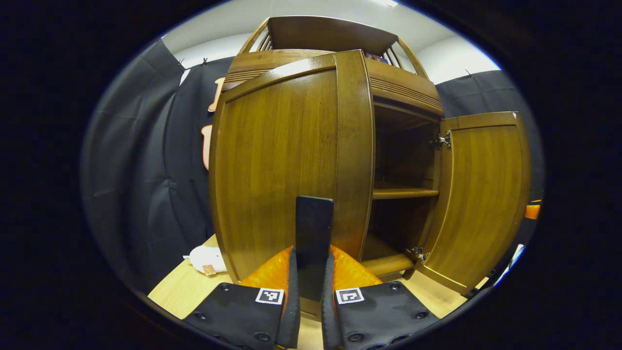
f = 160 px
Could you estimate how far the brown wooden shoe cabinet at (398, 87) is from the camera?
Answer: 27.3cm
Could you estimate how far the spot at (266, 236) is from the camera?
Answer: 20.0cm
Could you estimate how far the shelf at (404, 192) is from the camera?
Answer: 30.3cm
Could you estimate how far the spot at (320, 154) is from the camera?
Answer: 16.6cm
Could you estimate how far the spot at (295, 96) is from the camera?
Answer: 17.2cm
